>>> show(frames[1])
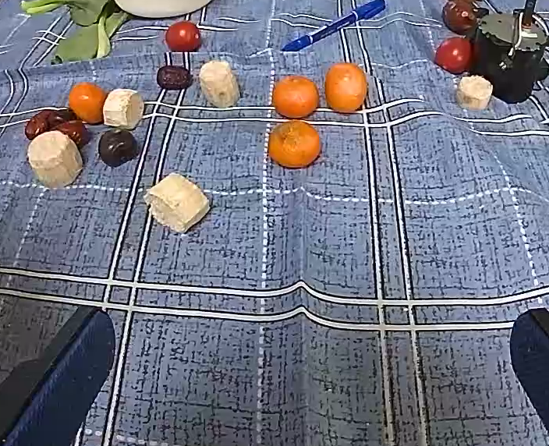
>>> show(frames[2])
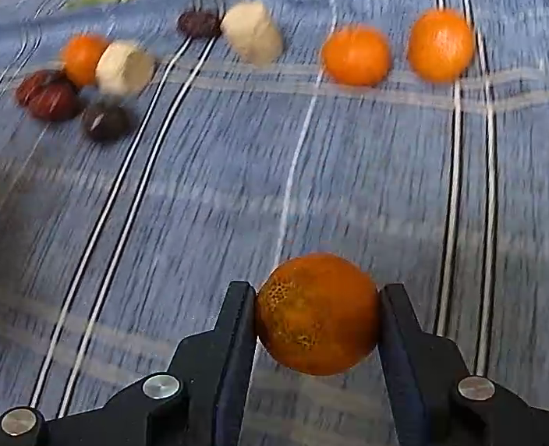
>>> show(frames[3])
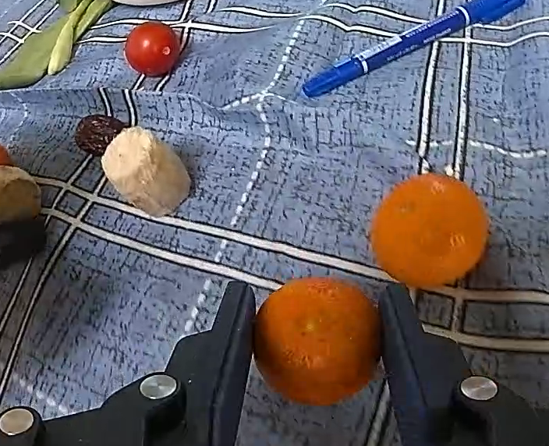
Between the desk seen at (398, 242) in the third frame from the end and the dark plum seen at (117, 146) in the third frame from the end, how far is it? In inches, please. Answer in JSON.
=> {"value_in": 7.6}
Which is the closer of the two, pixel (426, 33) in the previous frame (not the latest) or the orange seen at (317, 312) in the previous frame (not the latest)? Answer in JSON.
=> {"value": "orange seen at (317, 312) in the previous frame (not the latest)"}
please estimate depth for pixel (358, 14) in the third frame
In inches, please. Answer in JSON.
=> {"value_in": 9.1}
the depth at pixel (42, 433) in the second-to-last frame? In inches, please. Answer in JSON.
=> {"value_in": 2.6}
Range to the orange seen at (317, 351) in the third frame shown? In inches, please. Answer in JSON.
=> {"value_in": 4.1}
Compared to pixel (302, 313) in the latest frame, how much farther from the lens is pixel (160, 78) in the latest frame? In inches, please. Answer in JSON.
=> {"value_in": 5.1}
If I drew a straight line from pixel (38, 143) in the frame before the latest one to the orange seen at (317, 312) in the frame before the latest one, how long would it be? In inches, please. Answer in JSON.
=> {"value_in": 8.6}
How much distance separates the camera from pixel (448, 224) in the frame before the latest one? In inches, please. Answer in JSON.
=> {"value_in": 7.0}
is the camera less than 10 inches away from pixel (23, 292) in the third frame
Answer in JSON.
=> {"value": true}
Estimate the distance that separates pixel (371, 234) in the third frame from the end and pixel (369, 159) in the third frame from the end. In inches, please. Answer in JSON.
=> {"value_in": 2.4}
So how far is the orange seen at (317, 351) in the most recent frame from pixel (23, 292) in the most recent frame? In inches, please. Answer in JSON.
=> {"value_in": 5.6}
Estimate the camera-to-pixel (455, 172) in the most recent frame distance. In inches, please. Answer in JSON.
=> {"value_in": 6.6}
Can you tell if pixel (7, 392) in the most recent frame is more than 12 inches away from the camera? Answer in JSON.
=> {"value": false}
